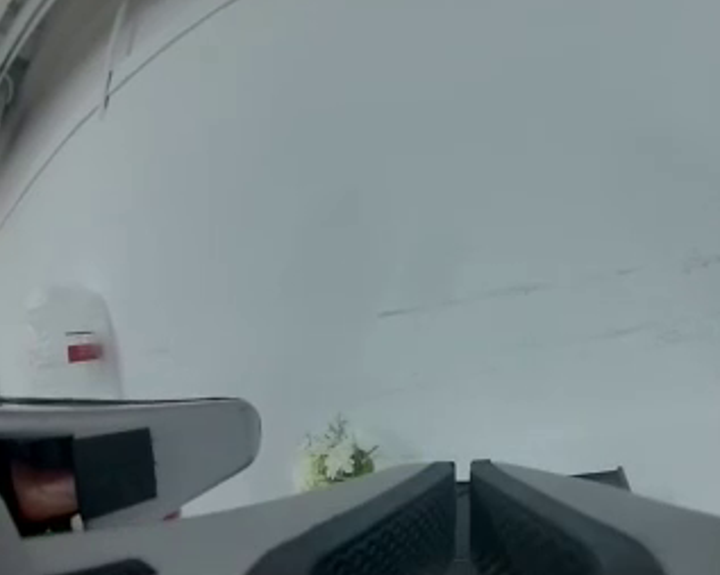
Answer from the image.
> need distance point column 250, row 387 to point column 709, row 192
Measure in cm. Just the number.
103.7
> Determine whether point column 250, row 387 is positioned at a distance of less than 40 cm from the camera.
No
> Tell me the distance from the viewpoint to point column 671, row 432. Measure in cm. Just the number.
39.7
